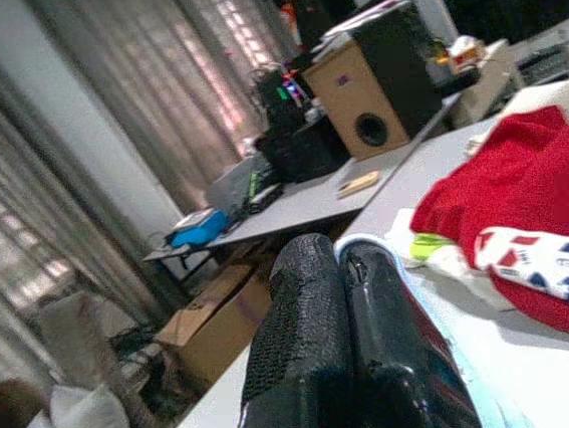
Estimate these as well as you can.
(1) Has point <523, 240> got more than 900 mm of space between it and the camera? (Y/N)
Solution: N
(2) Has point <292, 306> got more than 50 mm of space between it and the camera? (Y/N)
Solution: Y
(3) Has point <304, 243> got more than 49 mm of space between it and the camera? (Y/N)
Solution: Y
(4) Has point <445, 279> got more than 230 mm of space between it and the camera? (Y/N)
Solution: Y
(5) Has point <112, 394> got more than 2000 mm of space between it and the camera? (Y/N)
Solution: N
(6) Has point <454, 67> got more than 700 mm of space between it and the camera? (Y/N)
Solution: Y
